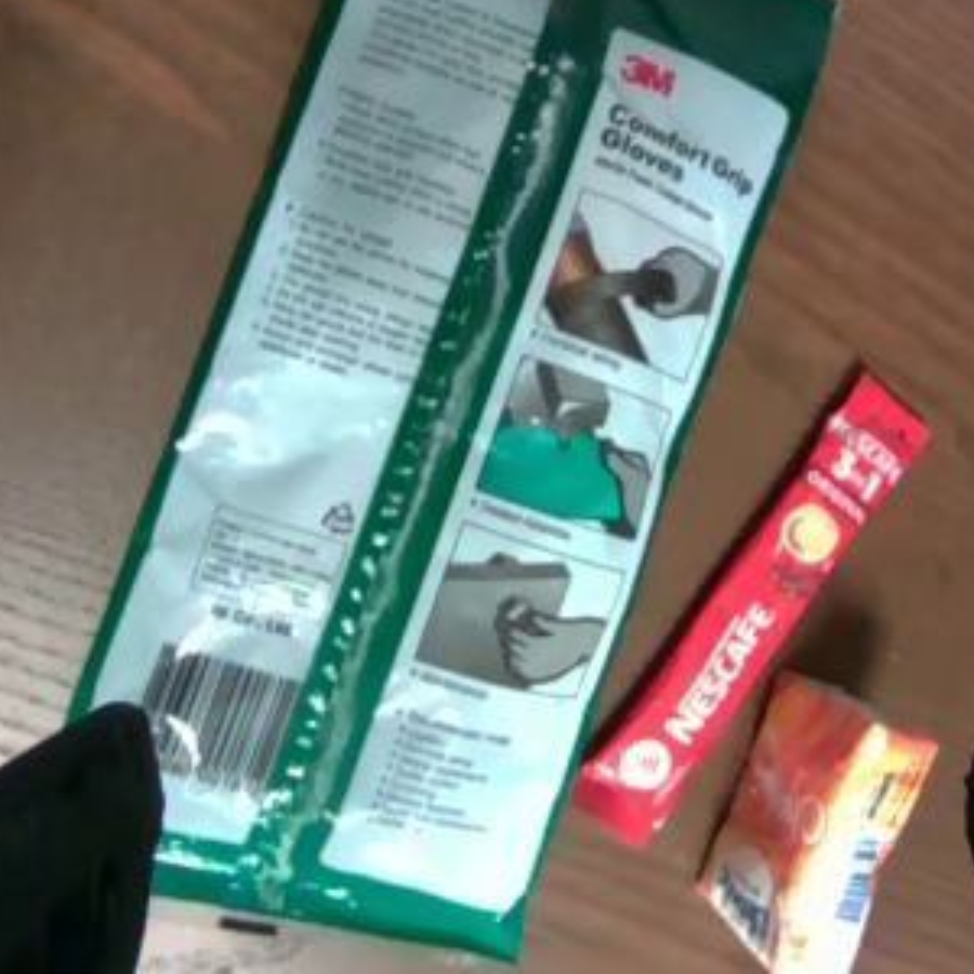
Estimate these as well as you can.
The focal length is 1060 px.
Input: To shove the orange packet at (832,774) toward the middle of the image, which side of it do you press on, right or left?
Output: right
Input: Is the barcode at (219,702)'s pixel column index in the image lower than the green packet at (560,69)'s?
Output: yes
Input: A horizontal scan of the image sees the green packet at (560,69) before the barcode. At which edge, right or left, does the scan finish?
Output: left
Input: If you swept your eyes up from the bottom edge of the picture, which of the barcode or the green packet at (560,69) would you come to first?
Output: the barcode
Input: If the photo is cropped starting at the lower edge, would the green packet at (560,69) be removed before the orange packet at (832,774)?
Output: no
